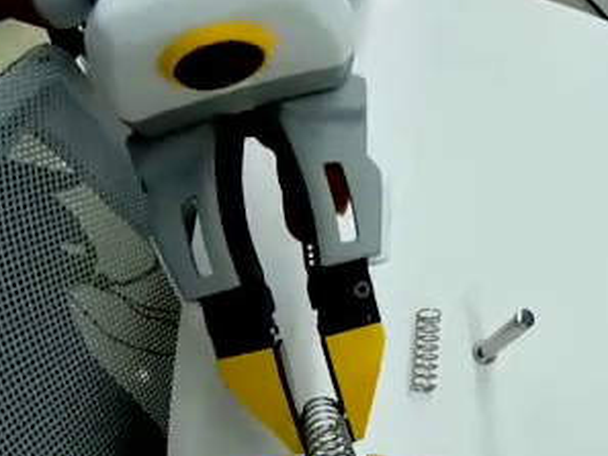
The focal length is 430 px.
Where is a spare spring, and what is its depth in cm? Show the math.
Location: (426, 348)
Edges: (421, 394), (429, 310)
Size in the image = sqrt((429 - 421)^2 + (394 - 310)^2) = 84 px
Physical size: about 5.3 cm
Depth = focal length * physical size / size in the image = 430 * 5.3 / 84 = 27.1 cm
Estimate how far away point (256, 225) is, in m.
0.300
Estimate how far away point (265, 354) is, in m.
0.144
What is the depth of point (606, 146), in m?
0.402
